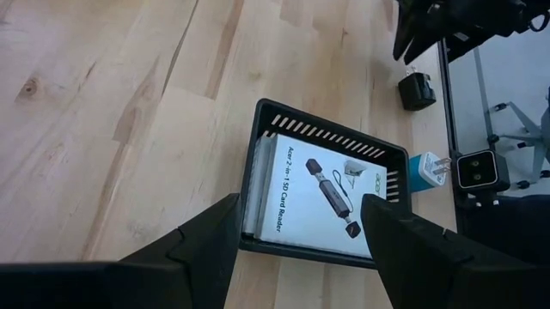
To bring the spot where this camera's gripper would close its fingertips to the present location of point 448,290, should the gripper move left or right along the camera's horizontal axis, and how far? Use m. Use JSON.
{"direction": "right", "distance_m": 0.027}

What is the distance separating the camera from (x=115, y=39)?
0.229m

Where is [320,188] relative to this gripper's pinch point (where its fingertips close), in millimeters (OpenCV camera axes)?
(24, 6, 115)

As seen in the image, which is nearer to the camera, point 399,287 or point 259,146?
point 399,287

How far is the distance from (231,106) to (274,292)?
165 mm

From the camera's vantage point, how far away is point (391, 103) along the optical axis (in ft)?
1.177

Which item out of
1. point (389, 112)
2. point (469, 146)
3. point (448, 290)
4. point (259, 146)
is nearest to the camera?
point (448, 290)

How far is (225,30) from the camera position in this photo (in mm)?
282

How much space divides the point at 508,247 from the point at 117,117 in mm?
436

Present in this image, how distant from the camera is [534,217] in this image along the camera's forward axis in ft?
1.047

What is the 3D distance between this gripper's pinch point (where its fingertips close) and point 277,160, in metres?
0.110

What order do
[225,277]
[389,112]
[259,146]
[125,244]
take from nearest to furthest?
[225,277]
[125,244]
[259,146]
[389,112]

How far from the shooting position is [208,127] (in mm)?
240

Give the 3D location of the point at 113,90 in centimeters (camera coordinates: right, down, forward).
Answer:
(-12.9, -5.2, 21.6)

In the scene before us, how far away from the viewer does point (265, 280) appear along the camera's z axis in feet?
0.737

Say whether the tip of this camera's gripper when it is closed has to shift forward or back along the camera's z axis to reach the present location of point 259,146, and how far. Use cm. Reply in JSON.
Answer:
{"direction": "forward", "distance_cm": 12.4}

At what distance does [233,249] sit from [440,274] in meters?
0.059

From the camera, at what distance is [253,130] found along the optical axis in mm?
201

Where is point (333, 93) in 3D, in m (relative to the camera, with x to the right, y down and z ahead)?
(0.064, -0.073, 0.319)

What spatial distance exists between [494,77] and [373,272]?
2.774 m

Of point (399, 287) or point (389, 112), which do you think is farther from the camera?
point (389, 112)

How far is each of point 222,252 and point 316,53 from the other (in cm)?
29.6

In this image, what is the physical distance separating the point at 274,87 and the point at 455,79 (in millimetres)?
2272

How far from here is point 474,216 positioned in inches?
13.64

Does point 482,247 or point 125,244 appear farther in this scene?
point 125,244

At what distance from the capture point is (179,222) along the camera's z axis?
207mm

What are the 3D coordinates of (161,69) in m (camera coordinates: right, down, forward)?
(-0.100, -0.075, 0.239)
